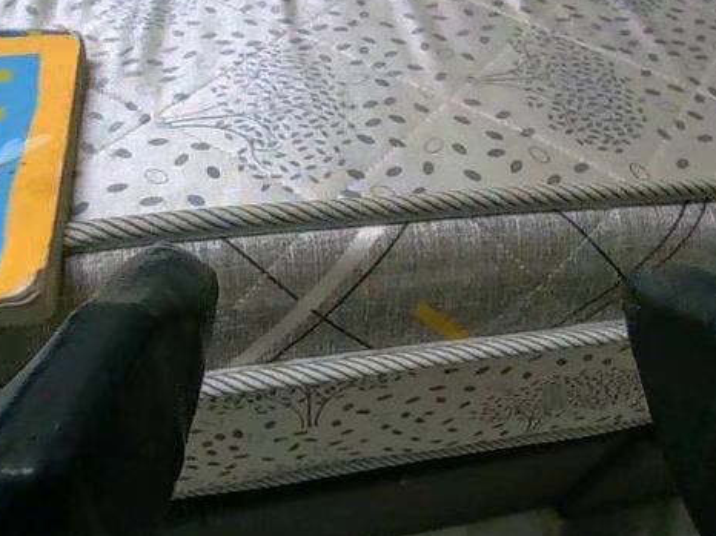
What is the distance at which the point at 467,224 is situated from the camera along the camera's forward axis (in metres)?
0.27

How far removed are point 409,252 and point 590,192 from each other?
0.294 feet

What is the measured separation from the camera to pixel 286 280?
0.26 metres

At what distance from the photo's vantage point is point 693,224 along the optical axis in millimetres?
291

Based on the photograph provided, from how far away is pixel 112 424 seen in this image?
0.06 meters

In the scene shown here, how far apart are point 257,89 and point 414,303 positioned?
134 millimetres

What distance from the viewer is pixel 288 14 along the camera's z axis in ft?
1.18

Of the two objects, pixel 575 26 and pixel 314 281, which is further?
pixel 575 26

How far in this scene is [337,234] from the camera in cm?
26.1

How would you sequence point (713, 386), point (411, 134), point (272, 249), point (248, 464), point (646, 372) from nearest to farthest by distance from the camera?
point (713, 386) → point (646, 372) → point (272, 249) → point (411, 134) → point (248, 464)

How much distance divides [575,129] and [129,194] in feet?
0.70

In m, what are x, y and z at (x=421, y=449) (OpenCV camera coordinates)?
(0.038, 0.110, 0.381)

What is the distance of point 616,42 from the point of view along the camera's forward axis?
37.0 cm

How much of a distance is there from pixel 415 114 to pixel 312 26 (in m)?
0.09

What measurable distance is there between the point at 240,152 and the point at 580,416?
0.26 metres

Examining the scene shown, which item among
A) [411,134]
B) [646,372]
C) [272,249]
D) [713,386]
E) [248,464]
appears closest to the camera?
[713,386]

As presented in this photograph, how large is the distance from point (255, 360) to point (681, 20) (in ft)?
1.12

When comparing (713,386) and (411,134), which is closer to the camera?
(713,386)

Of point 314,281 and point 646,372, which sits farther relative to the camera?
point 314,281

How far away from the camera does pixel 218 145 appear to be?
0.28 m

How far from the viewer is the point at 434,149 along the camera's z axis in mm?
296

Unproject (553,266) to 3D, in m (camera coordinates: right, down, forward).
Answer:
(0.089, -0.001, 0.283)

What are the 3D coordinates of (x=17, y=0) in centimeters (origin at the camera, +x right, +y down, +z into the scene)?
(-19.1, -15.0, 35.1)
